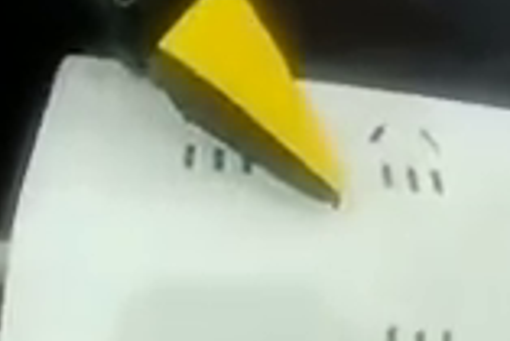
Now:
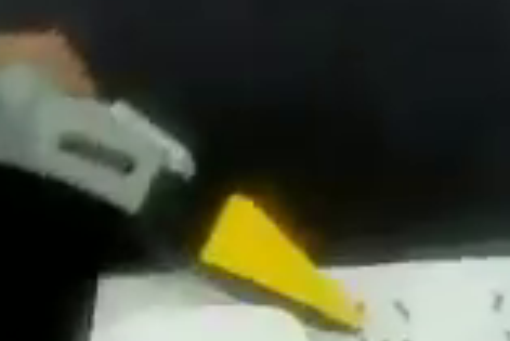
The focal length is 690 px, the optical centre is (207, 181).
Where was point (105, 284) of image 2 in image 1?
[66, 68]
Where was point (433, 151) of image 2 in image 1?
[452, 12]
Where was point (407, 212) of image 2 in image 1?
[421, 65]
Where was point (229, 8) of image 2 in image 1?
out of view
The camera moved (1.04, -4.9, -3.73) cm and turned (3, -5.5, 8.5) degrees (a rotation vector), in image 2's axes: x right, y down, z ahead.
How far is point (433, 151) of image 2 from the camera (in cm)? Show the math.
In image 1: (452, 12)
Lens distortion: too large to triangulate
Depth ≈ 25.5 cm
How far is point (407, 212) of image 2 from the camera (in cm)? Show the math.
In image 1: (421, 65)
Lens distortion: too large to triangulate
Depth ≈ 24.3 cm
